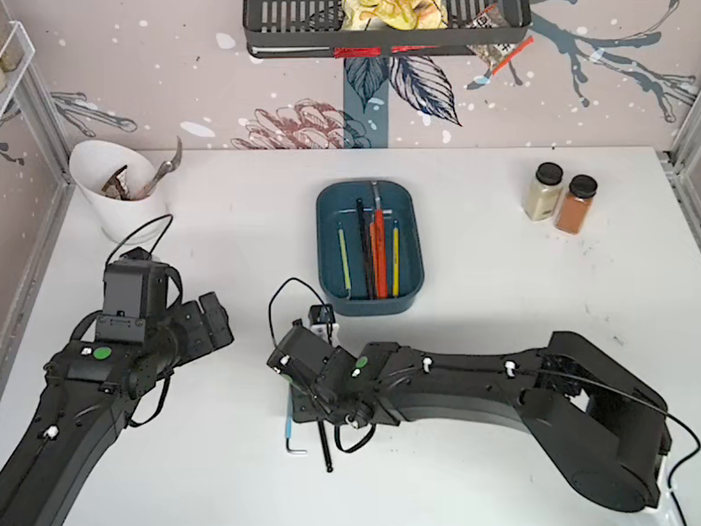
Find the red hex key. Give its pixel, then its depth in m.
(380, 221), 1.114 m
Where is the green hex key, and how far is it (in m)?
(345, 251), 1.095 m
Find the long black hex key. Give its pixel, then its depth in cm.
(359, 201), 113.0 cm
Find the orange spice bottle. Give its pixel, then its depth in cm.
(573, 217), 110.0 cm
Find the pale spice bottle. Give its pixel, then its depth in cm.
(543, 195), 108.8 cm
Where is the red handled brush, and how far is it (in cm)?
(477, 83), 118.5 cm
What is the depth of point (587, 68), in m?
1.16
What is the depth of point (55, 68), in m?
1.11
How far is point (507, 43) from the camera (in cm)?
90.7
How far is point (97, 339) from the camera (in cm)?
63.5
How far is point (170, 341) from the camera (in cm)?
70.9
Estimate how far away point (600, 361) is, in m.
0.55
